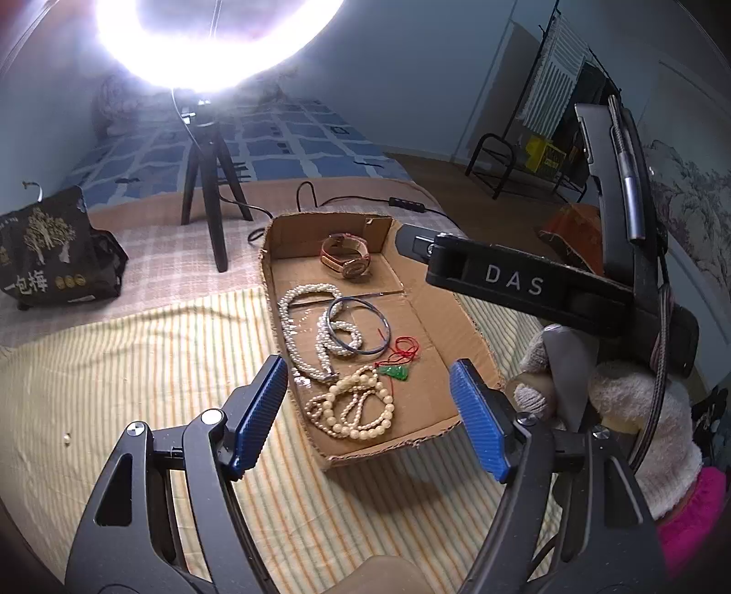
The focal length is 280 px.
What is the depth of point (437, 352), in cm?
29.4
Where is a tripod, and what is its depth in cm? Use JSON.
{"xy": [209, 149], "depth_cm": 25.3}
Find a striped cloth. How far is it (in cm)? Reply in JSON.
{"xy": [425, 504], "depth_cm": 18.7}
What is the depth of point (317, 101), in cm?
120.1
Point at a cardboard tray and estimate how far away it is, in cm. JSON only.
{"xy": [425, 312], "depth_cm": 31.9}
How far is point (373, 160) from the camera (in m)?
0.716
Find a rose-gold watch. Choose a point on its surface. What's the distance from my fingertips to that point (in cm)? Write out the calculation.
Where the fingertips would meet: pixel (365, 362), depth ≈ 13.1 cm
Rose-gold watch: pixel (351, 267), depth ≈ 32.8 cm
Ahead = object depth - fingertip depth = 32.8 - 13.1 = 19.7 cm
Right of the fingertips ≈ -1.6 cm
Down from the fingertips ≈ -6.0 cm
Straight-line distance = √(ahead² + right² + down²) = √(19.7² + (-1.6)² + (-6.0)²) = 20.7 cm
